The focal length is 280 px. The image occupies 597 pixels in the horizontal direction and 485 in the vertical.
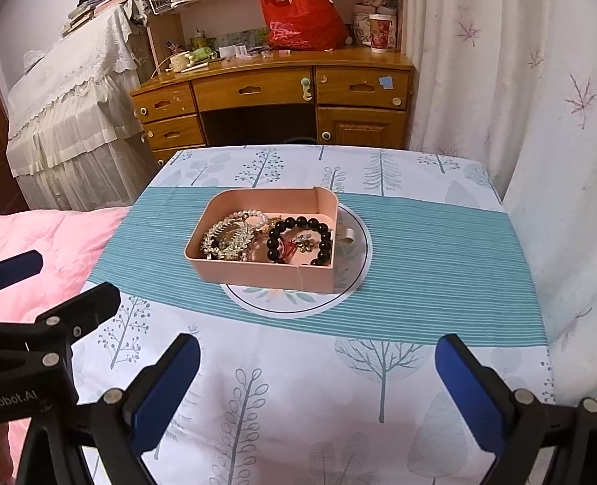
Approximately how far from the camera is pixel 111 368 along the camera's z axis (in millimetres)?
270

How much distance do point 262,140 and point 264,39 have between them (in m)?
0.588

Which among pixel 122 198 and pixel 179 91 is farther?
pixel 122 198

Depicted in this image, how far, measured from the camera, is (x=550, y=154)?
0.782 ft

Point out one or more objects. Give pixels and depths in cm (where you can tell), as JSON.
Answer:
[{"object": "black bead bracelet", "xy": [277, 231]}, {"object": "small red-and-gold trinket", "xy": [301, 244], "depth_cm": 36.2}, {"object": "silver leaf-shaped hair clip", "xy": [229, 243], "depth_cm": 34.0}, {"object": "pink tray", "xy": [271, 275], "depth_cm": 30.7}, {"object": "pearl bracelet", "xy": [254, 215]}, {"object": "round white mat", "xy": [354, 280], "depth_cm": 32.3}]

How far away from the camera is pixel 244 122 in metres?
1.407

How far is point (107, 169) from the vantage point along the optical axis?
3.969 ft

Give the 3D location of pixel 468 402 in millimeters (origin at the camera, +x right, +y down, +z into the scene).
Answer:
(58, 55, 73)

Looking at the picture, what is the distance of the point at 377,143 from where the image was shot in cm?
103.6

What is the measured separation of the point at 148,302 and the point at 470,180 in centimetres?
54.9

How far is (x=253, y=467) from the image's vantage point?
19.6cm

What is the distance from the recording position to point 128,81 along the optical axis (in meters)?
1.051

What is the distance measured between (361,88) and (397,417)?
38.78 inches

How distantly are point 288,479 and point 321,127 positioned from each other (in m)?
1.074

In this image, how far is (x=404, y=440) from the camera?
19.8 cm

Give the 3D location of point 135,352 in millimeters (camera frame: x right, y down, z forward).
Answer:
(-201, 131, 284)

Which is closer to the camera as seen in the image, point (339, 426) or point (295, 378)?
point (339, 426)
